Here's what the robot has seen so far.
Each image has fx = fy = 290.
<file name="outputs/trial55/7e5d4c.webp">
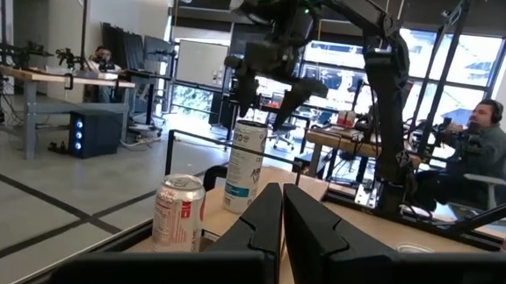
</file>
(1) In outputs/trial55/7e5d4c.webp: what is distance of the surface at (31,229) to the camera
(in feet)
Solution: 6.6
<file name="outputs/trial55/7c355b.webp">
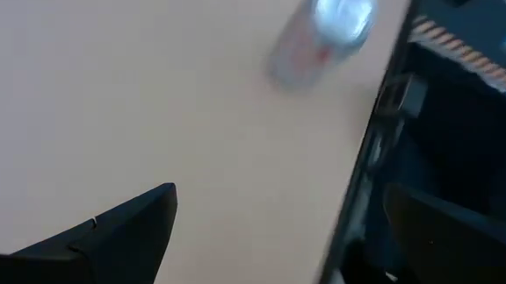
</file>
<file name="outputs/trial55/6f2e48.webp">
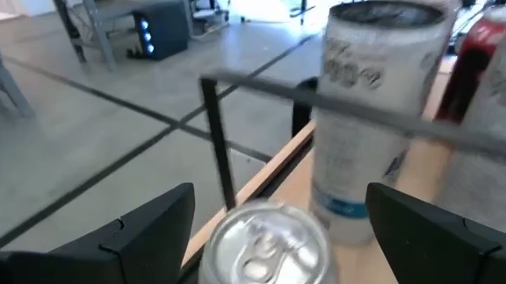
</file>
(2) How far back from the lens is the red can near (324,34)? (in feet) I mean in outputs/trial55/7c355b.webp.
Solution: 0.8
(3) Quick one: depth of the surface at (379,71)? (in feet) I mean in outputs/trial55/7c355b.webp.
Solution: 1.6
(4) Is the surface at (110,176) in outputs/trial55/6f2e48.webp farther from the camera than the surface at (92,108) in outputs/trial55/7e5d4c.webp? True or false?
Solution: False.
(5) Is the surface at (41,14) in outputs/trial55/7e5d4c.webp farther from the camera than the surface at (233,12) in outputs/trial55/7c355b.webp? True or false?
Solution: True.
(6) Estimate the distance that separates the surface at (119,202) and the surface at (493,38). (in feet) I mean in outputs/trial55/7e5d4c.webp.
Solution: 16.5
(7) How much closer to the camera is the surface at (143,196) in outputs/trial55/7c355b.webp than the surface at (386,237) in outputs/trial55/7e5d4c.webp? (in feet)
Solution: 1.8
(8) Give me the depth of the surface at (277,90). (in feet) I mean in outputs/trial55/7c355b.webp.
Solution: 1.3
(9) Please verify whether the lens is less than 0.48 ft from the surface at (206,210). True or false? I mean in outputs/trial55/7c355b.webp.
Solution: False.
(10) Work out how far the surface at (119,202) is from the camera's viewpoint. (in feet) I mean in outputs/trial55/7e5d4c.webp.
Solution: 8.7
